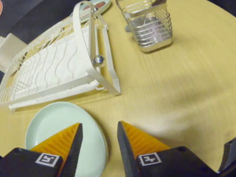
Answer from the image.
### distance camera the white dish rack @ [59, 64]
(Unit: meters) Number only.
0.303

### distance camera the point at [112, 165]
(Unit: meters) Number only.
0.139

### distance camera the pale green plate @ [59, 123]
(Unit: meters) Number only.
0.204

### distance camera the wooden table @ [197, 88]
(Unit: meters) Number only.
0.151

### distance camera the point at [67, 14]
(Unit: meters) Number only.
0.566

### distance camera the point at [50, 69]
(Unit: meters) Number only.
0.309

